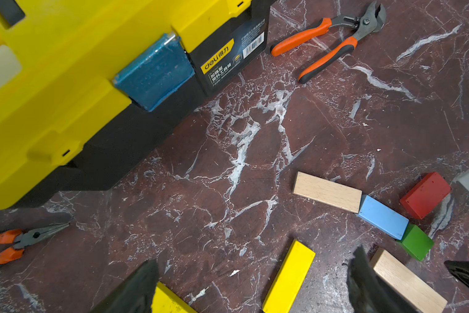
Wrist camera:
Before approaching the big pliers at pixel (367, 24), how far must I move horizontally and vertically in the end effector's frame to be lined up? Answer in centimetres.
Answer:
The gripper should go 19.0 centimeters to the right and 10.7 centimeters up.
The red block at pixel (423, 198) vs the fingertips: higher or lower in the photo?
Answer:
In the photo, the red block at pixel (423, 198) appears higher than the fingertips.
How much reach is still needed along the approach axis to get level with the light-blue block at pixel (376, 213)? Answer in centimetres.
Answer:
15.0 centimeters along the approach axis.
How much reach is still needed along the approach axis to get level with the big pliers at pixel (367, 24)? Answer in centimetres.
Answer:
32.5 centimeters along the approach axis.
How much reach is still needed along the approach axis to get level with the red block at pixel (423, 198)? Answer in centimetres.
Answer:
16.0 centimeters along the approach axis.
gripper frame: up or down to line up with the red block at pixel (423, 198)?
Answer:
In the gripper frame, the vertical direction toward the red block at pixel (423, 198) is down.
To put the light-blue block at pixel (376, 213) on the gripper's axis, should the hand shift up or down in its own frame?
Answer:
Move down.
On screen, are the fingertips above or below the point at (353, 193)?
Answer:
The fingertips appear below the point at (353, 193) in the frame.
